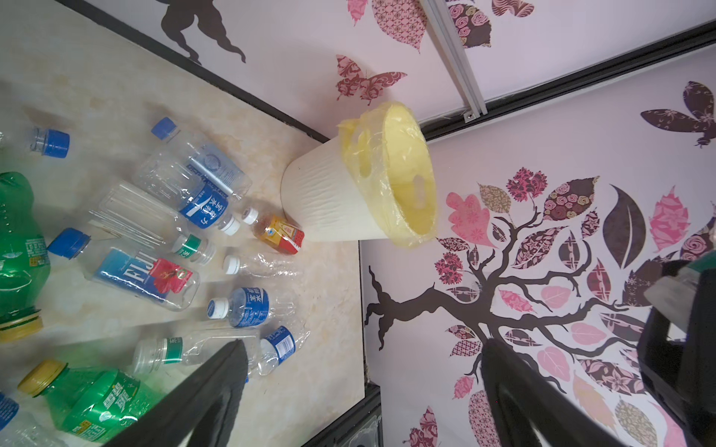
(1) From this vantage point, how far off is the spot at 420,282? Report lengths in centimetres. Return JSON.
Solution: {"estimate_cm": 76.4}
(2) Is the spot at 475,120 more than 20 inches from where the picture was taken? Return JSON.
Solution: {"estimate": true}
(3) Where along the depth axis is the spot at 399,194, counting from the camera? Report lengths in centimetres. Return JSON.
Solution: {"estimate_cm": 67.1}
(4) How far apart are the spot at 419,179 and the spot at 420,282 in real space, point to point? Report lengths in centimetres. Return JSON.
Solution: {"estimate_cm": 30.5}
